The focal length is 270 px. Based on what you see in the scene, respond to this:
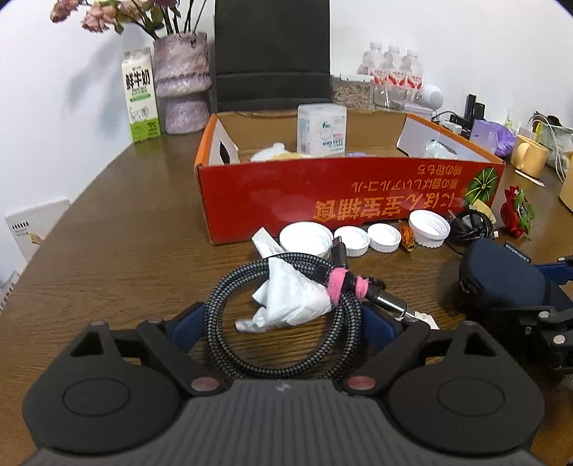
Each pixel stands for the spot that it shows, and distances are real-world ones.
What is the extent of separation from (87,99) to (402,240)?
844mm

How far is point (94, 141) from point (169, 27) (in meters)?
0.42

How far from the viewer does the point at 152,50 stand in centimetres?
46.2

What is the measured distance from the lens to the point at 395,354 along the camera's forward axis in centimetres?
7.3

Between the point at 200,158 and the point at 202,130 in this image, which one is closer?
the point at 200,158

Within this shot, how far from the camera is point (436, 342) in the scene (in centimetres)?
8.2

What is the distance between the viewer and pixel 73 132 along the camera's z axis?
0.57 meters

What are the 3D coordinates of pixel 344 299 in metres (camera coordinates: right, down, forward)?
(0.034, 0.034, 0.147)

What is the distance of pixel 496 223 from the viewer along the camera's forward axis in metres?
0.26

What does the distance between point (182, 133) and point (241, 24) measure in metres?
0.29

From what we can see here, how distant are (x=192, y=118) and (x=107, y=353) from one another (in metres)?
0.60

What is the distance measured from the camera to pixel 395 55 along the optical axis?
1.899 feet

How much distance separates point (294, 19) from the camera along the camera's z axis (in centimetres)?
44.0

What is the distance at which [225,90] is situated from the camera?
1.706 ft

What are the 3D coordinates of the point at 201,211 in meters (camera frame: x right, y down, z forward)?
(-0.088, -0.030, 0.276)

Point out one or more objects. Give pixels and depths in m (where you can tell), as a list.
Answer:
- cluttered wooden table (107, 251): 0.224 m
- crumpled white tissue (290, 298): 0.141 m
- long red cardboard box (340, 201): 0.217 m
- coiled braided cable (287, 315)
- milk carton (140, 97): 0.498 m
- white tissue pack (321, 129): 0.319 m

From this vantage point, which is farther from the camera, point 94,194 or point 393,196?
point 94,194

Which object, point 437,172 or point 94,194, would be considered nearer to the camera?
point 437,172
